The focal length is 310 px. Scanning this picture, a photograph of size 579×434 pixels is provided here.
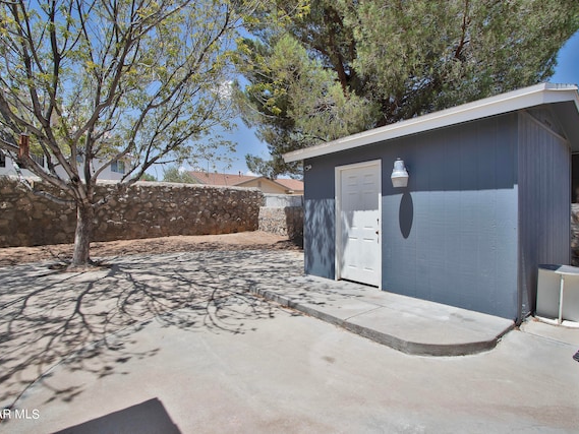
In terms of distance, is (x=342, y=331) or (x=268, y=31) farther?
(x=268, y=31)

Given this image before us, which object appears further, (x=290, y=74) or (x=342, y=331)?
(x=290, y=74)

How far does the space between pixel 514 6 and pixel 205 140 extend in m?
7.16

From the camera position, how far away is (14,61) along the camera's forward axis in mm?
5714

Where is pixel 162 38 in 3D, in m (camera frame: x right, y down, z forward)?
(-2.46, -3.47, 6.10)

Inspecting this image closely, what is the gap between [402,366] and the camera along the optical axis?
9.21 feet

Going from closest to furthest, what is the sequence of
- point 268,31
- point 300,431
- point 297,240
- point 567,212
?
point 300,431 → point 567,212 → point 268,31 → point 297,240

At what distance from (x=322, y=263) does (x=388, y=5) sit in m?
5.36

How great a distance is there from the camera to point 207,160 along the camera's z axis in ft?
27.0

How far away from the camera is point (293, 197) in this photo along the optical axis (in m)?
14.6

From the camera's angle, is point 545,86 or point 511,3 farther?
point 511,3

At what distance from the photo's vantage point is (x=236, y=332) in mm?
3607

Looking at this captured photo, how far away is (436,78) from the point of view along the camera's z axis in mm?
7119

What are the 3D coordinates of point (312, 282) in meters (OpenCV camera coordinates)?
(0.43, 1.19, 5.68)

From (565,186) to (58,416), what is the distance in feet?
24.4

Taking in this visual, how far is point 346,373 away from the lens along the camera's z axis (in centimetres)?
269

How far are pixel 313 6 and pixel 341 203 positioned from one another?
17.9 ft

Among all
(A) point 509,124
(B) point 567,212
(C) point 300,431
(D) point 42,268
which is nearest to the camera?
(C) point 300,431

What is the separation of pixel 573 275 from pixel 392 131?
9.11ft

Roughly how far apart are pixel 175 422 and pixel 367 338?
6.80 feet

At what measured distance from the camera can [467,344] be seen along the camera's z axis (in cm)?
301

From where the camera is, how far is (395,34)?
643 cm

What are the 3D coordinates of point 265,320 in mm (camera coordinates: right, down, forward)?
(-309, 1325, 3989)
